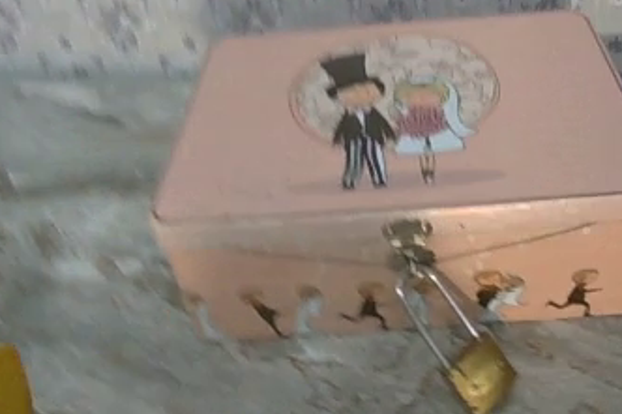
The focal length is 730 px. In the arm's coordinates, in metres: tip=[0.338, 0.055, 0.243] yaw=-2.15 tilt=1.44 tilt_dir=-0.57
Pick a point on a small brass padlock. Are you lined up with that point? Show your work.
Small brass padlock: at (482, 375)
Where the gripper would land if lowered straight down: below the image
Gap right in the image ≈ 0.029 m
Gap up in the image ≈ 0.154 m
Image right, in the arm's axes = (cos(yaw), sin(yaw)) = (cos(-2.15), sin(-2.15)) = (-0.547, -0.837)
Image up, in the arm's axes = (-sin(yaw), cos(yaw)) = (0.837, -0.547)
Move = gap right * image right + gap up * image up = 0.029 * (-0.547, -0.837) + 0.154 * (0.837, -0.547) = (0.113, -0.109) m
Goal = tip + move = (0.338, 0.055) + (0.113, -0.109) = (0.451, -0.054) m
Length of the move = sqrt(0.113^2 + (-0.109)^2) = 0.157 m
Lined up (within 0.02 m)? 0.157 >= 0.02, so no
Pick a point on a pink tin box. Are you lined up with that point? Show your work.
Pink tin box: at (495, 132)
Where the gripper would land if lowered straight down: below the image
Gap right in the image ≈ 0.047 m
Gap up in the image ≈ 0.246 m
Image right, in the arm's axes = (cos(yaw), sin(yaw)) = (cos(-2.15), sin(-2.15)) = (-0.547, -0.837)
Image up, in the arm's axes = (-sin(yaw), cos(yaw)) = (0.837, -0.547)
Move = gap right * image right + gap up * image up = 0.047 * (-0.547, -0.837) + 0.246 * (0.837, -0.547) = (0.180, -0.174) m
Goal = tip + move = (0.338, 0.055) + (0.180, -0.174) = (0.518, -0.119) m
Length of the move = sqrt(0.180^2 + (-0.174)^2) = 0.250 m
Lined up (within 0.02 m)? 0.250 >= 0.02, so no
